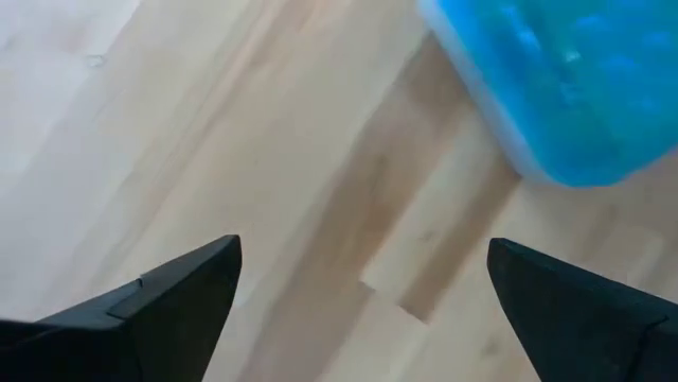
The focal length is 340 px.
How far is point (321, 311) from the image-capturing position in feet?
0.584

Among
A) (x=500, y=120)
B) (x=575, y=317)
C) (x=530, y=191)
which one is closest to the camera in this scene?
(x=575, y=317)

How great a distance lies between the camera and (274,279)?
0.177 m

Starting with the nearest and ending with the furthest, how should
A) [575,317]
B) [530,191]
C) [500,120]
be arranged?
[575,317]
[500,120]
[530,191]

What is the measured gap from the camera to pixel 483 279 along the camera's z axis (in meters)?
0.182

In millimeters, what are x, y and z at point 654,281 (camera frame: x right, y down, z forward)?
(172, 48, 187)

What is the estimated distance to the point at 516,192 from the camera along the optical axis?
0.603 ft

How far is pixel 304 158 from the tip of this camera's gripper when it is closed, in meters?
0.084

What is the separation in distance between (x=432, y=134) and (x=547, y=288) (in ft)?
0.373

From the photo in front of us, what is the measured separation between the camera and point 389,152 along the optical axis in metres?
0.181

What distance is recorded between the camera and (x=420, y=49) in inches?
7.16

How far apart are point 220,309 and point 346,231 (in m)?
0.095

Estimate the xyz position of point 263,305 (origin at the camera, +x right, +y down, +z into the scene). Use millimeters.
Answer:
(-40, 57, 176)

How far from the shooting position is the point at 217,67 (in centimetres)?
17.6

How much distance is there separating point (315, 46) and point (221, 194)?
0.091 meters

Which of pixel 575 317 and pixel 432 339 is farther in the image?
pixel 432 339

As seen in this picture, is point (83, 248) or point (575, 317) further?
point (83, 248)

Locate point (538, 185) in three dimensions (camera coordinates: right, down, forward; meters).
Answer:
(0.107, -0.005, 0.184)

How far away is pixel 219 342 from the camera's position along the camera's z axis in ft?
0.574

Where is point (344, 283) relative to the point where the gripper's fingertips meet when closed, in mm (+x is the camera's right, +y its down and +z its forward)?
(-8, 27, 69)

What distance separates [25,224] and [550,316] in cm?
22.8

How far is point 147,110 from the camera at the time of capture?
6.87 inches

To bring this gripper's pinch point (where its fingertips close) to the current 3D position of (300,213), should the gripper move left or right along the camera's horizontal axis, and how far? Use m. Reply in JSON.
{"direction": "left", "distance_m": 0.031}

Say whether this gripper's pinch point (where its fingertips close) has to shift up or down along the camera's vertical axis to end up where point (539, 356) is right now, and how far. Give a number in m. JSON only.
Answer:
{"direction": "down", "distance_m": 0.022}

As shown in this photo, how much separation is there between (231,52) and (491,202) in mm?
158

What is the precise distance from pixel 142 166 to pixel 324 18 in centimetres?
12.1

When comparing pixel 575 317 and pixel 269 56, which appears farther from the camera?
pixel 269 56
